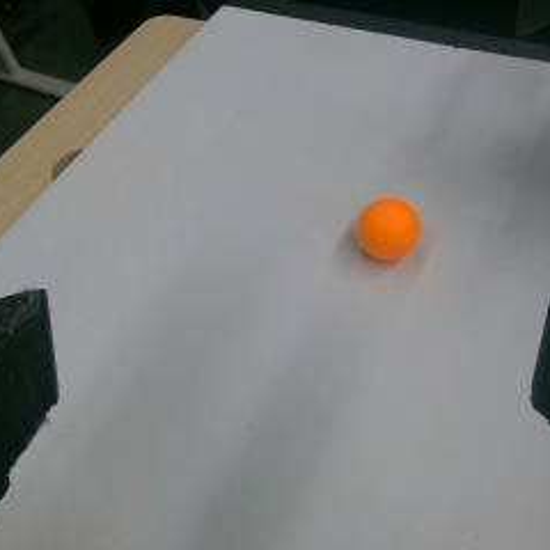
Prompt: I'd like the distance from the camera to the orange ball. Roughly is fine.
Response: approximately 306 mm

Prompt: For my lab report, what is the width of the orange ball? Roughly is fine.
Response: approximately 37 mm

